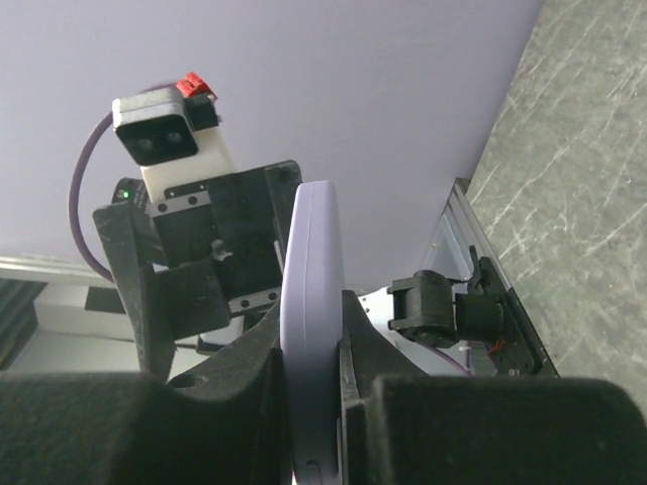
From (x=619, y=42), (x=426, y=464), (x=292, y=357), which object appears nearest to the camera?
(x=426, y=464)

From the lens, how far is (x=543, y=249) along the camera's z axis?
0.515 m

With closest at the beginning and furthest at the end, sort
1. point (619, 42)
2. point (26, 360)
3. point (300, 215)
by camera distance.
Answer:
1. point (300, 215)
2. point (619, 42)
3. point (26, 360)

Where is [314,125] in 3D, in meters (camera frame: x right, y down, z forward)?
(-0.014, -0.191, 0.718)

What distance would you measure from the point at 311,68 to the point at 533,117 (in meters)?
0.325

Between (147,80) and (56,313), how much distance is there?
10.910ft

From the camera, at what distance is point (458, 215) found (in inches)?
29.80

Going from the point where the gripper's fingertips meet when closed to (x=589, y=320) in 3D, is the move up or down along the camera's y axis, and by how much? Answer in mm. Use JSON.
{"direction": "down", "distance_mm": 60}

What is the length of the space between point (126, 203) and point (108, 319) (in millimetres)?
3554

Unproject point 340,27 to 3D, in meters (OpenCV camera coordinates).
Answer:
(0.024, -0.309, 0.627)

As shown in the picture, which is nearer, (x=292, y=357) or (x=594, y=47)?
(x=292, y=357)

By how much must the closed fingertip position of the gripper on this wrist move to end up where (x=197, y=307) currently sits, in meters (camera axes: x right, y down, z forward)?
(-0.083, 0.025, 0.144)

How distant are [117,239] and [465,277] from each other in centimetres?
55.5

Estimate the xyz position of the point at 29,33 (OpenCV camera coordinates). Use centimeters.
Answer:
(-42.1, -30.0, 63.7)

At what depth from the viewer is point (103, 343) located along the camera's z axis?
3484 mm

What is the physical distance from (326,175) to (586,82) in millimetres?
421

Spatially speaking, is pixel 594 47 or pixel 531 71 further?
pixel 531 71

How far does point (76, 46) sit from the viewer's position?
64.5 cm

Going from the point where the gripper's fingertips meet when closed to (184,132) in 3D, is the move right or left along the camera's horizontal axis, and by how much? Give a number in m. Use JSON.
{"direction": "left", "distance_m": 0.085}

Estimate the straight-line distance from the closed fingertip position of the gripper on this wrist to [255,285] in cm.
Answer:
16.3

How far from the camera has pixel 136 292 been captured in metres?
0.253

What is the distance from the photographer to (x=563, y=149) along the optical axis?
0.498 m

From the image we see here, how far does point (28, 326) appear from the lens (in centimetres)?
337.6

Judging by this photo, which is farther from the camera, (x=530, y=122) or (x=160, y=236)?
(x=530, y=122)

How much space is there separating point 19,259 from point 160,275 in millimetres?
761

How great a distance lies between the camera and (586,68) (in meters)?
0.471

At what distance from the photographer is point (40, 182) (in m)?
0.778
